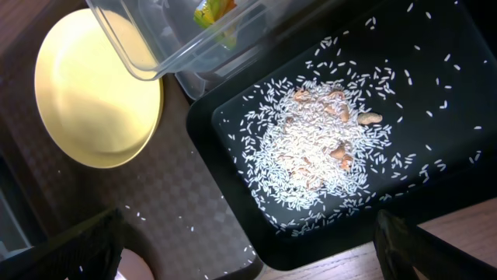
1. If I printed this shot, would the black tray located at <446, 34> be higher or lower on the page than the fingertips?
higher
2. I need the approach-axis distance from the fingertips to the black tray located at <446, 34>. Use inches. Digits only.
6.2
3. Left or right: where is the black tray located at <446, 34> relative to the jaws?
right
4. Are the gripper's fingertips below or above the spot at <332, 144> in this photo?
below
